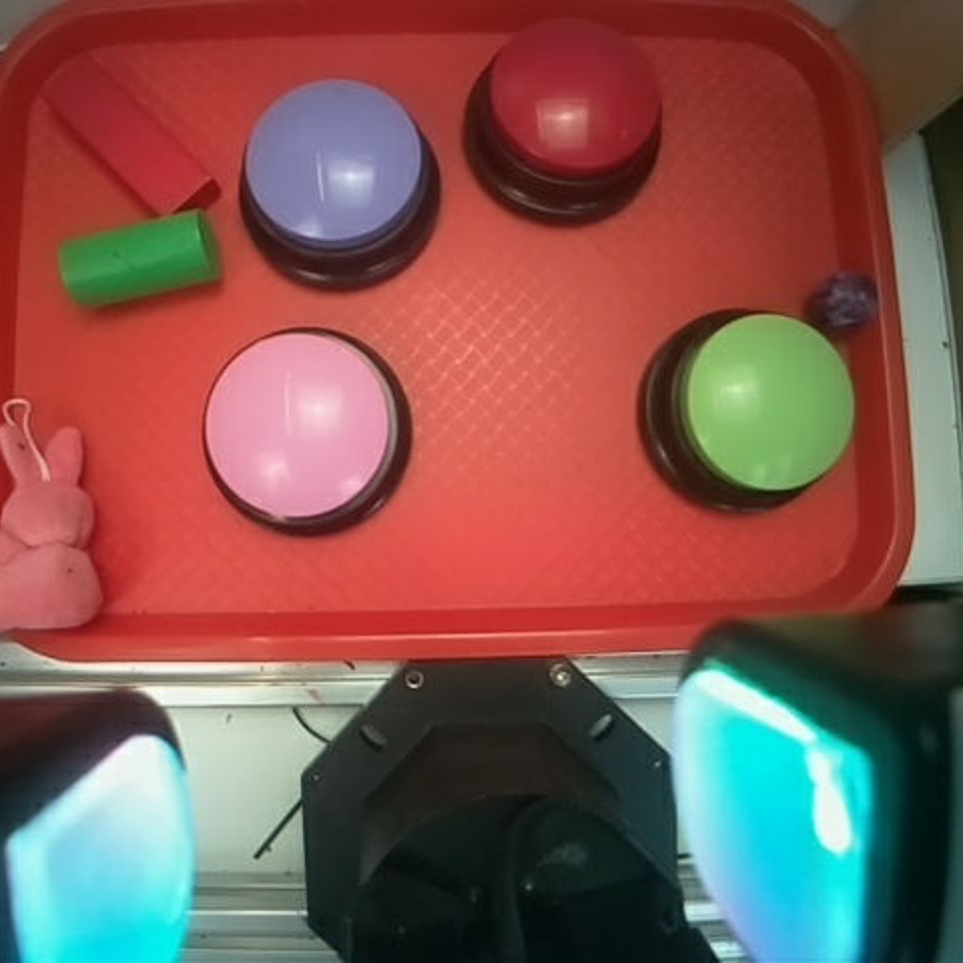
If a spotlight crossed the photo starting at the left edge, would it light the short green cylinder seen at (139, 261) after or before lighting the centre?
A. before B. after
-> A
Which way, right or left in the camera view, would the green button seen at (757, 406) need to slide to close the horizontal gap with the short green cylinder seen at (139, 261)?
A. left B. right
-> A
